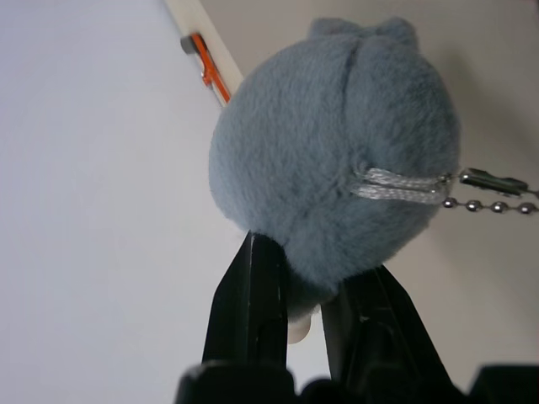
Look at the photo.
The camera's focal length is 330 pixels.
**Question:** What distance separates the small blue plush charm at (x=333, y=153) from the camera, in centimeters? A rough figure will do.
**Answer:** Its depth is about 7 cm.

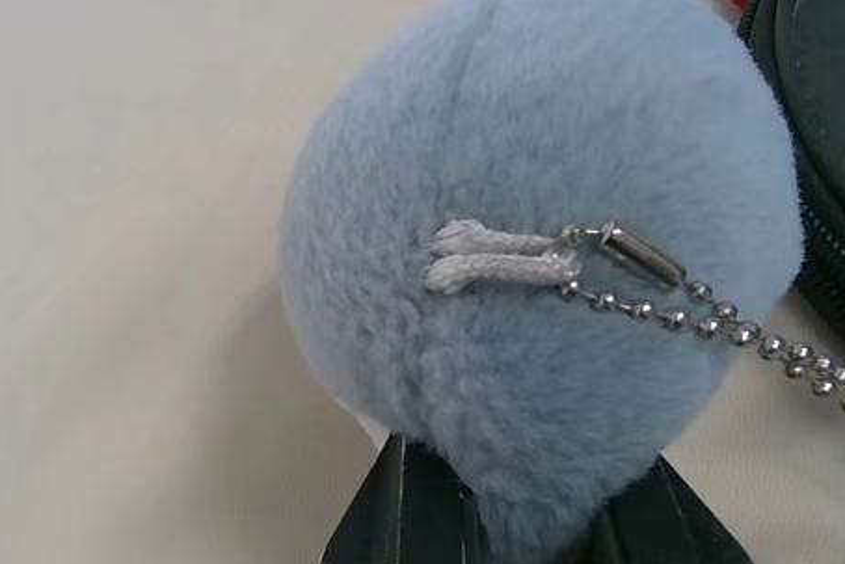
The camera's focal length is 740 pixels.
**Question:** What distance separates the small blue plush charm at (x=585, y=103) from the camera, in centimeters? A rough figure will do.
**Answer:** Its depth is about 7 cm.

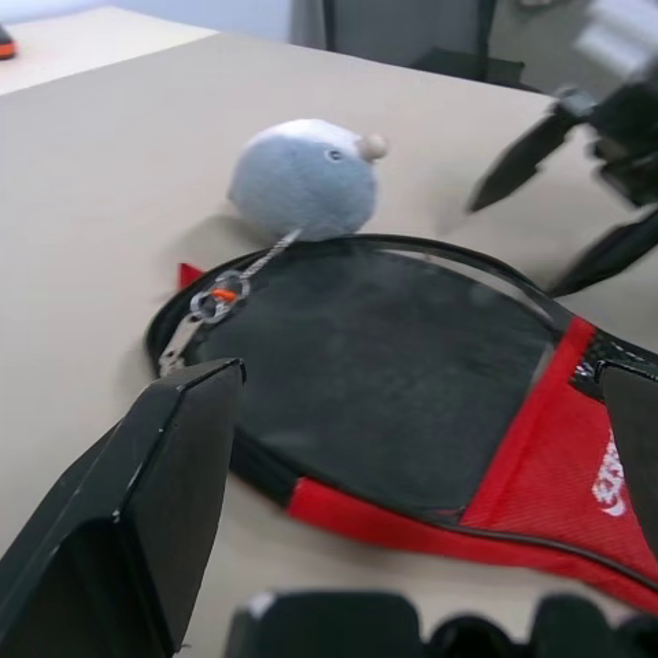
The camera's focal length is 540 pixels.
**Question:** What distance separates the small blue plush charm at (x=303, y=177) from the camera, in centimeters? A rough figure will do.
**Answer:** Its depth is about 27 cm.

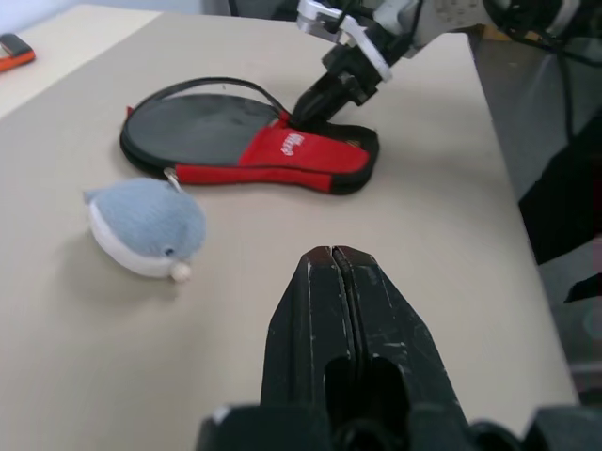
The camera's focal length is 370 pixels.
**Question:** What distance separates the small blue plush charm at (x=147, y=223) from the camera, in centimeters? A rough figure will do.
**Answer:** Its depth is about 23 cm.

